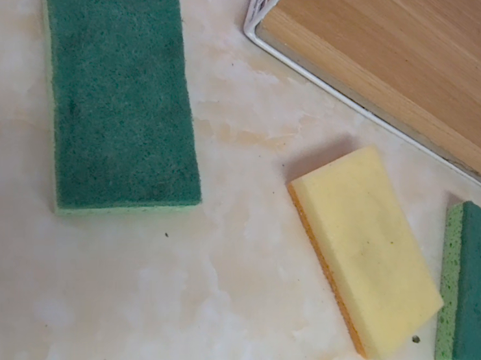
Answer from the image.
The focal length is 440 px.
Question: In the horizontal range covered by the yellow sponge at (346, 201) and the dark green sponge at (480, 279), is the dark green sponge at (480, 279) at the right or left end?
Answer: Right

Question: Would the dark green sponge at (480, 279) be cut away before the middle if you cropped the photo bit by bit from its left side?
Answer: No

Question: If detections are sorted by top-left-origin y in ascending order, which comes first, the yellow sponge at (346, 201) or the dark green sponge at (480, 279)?
Answer: The yellow sponge

